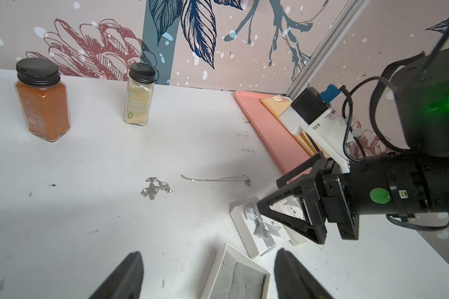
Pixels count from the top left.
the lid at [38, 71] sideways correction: left: 21 cm
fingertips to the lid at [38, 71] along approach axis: 20 cm
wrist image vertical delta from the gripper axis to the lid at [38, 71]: up: 6 cm
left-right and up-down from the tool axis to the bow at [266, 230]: right: 9 cm, down: 16 cm
